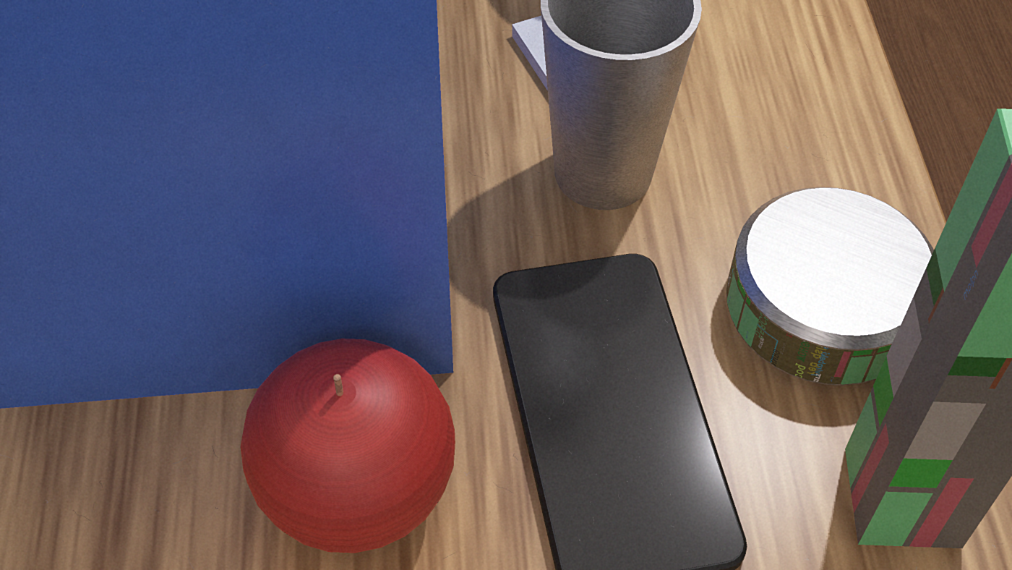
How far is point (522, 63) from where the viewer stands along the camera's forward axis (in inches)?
25.62

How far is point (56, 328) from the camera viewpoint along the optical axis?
19.22 inches

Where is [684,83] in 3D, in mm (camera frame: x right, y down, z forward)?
(89, -101, 643)

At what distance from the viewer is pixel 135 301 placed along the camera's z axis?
48.0 centimetres

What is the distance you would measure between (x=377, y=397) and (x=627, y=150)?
0.569 ft

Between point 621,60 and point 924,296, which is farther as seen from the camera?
point 621,60

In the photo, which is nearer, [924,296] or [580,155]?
[924,296]

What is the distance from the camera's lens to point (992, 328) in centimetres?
37.7

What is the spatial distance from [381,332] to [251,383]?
63 mm

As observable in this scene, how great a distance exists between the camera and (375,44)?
1.277 ft

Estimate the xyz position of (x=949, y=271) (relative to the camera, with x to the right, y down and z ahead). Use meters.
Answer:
(0.137, -0.004, 0.399)

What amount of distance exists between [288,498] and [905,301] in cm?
25.7

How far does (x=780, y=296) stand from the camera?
0.522 metres

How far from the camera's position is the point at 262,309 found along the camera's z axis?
0.491 m

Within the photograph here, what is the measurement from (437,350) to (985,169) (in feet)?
0.771

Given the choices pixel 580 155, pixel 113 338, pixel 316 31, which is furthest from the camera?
pixel 580 155

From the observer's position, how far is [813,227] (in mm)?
544
